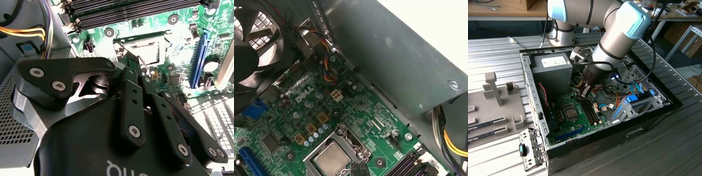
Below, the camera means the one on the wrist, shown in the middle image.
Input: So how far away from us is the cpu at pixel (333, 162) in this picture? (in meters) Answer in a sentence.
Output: The camera sees the cpu at pixel (333, 162) at a depth of 0.202 m.
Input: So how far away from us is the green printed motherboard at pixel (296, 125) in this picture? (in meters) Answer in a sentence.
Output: The camera sees the green printed motherboard at pixel (296, 125) at a depth of 0.220 m.
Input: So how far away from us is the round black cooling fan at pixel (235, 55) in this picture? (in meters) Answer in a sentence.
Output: The camera sees the round black cooling fan at pixel (235, 55) at a depth of 0.129 m.
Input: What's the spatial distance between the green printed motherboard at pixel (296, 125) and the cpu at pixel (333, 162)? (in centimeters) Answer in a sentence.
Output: A straight line from the green printed motherboard at pixel (296, 125) to the cpu at pixel (333, 162) would be 6.3 cm long.
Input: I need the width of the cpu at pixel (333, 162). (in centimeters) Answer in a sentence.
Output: The width across the cpu at pixel (333, 162) works out to 3.4 cm.
